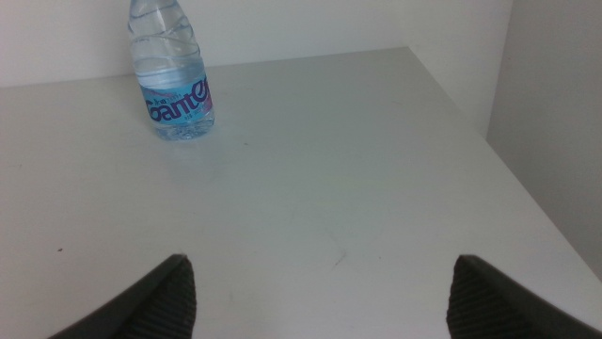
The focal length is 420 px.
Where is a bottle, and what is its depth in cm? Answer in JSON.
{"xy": [164, 46], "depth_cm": 40.4}
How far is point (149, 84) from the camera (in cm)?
42.0
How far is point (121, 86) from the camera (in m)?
0.604
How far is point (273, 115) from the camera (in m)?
0.502
